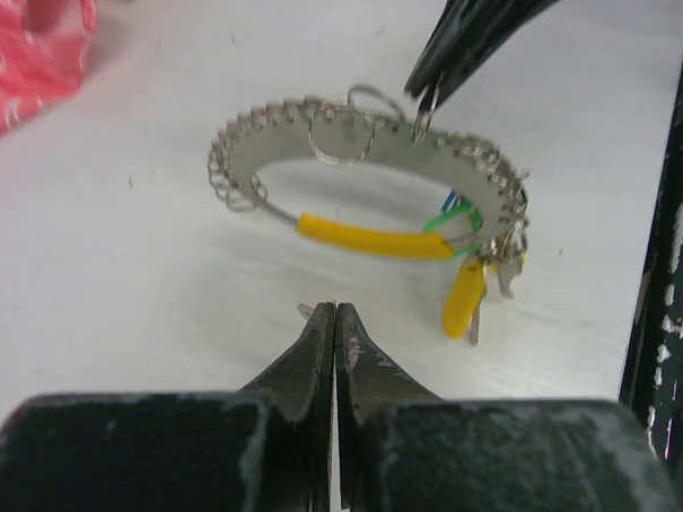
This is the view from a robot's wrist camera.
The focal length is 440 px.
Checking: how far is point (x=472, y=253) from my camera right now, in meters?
approx. 0.209 m
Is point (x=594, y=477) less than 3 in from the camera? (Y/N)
Y
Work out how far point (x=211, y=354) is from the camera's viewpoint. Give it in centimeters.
approx. 23.3 cm
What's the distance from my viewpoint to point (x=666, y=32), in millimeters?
approx. 314 mm
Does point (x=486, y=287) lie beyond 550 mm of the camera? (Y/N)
N
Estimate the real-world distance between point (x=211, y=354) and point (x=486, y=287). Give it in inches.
approx. 5.9 in
